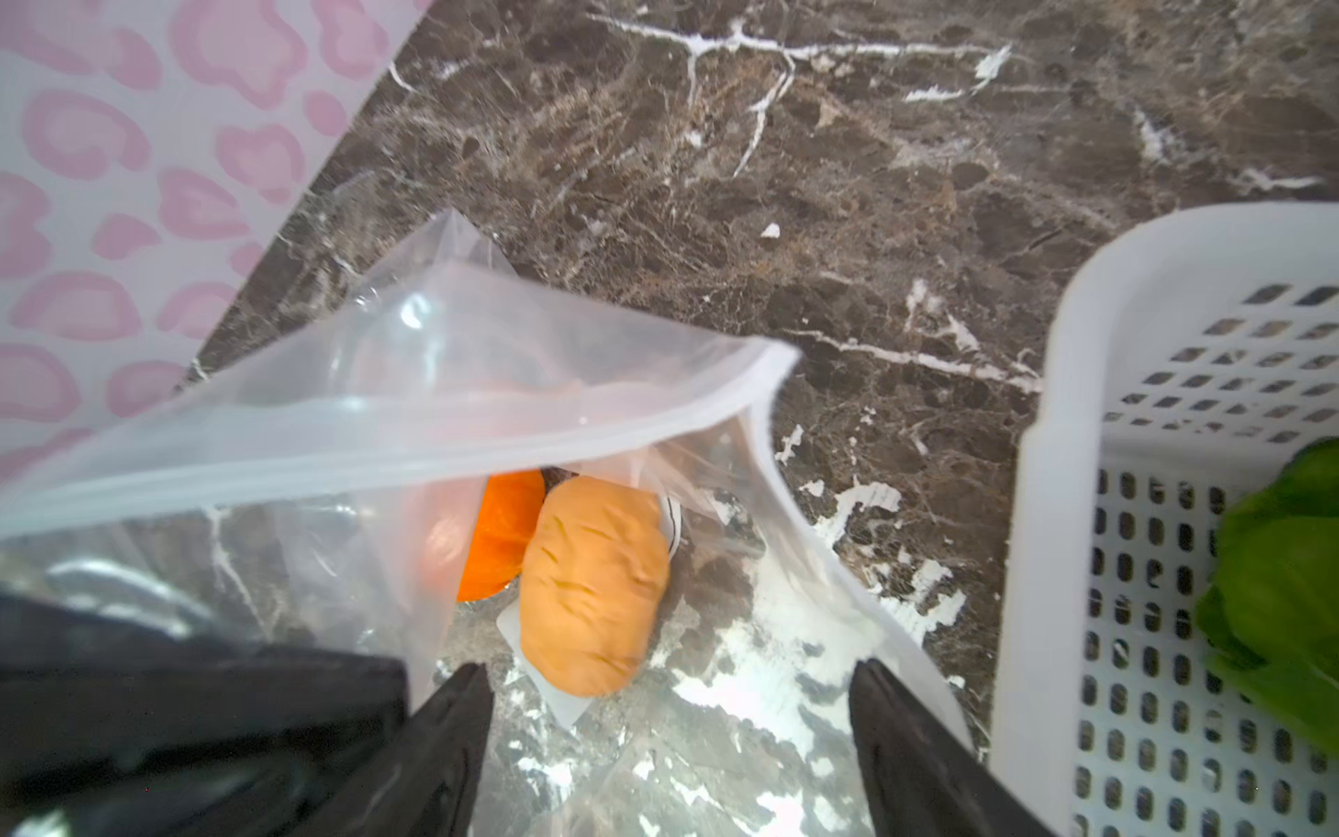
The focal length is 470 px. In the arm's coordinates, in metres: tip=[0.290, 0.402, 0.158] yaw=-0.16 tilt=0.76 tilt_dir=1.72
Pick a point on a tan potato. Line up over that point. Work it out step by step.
Tan potato: pixel (593, 586)
Going straight down, the gripper lands at: (745, 604)
Offset right in the image ≈ -0.051 m
Offset up in the image ≈ 0.012 m
Image right, in the arm's axes = (cos(yaw), sin(yaw)) = (cos(-0.16), sin(-0.16)) = (0.987, -0.159)
Image up, in the arm's axes = (-sin(yaw), cos(yaw)) = (0.159, 0.987)
Move = offset right × image right + offset up × image up = -0.051 × (0.987, -0.159) + 0.012 × (0.159, 0.987) = (-0.048, 0.020) m
Target = tip + move = (0.290, 0.402) + (-0.048, 0.020) = (0.242, 0.422) m
Distance to move = √((-0.048)² + 0.020²) = 0.052 m
Lined up before moving (within 0.02 m)? 0.052 ≥ 0.02, so no
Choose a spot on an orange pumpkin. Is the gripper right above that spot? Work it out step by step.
Orange pumpkin: pixel (504, 536)
Going straight down, the gripper lands at: (745, 604)
Offset right in the image ≈ -0.109 m
Offset up in the image ≈ 0.031 m
Image right, in the arm's axes = (cos(yaw), sin(yaw)) = (cos(-0.16), sin(-0.16)) = (0.987, -0.159)
Image up, in the arm's axes = (-sin(yaw), cos(yaw)) = (0.159, 0.987)
Move = offset right × image right + offset up × image up = -0.109 × (0.987, -0.159) + 0.031 × (0.159, 0.987) = (-0.103, 0.048) m
Target = tip + move = (0.290, 0.402) + (-0.103, 0.048) = (0.187, 0.450) m
Distance to move = √((-0.103)² + 0.048²) = 0.114 m
Lined up (within 0.02 m)? 0.114 ≥ 0.02, so no
